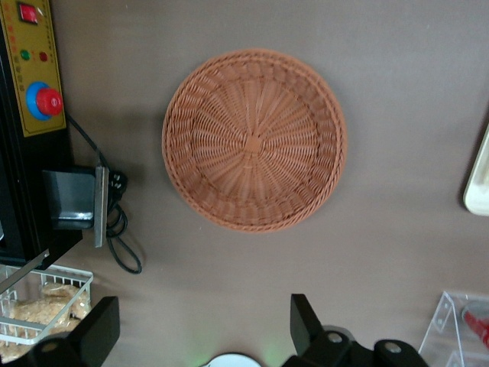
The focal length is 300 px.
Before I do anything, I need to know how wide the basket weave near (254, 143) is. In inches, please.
Approximately 11.4 in

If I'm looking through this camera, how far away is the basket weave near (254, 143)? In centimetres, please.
Approximately 51.1 cm

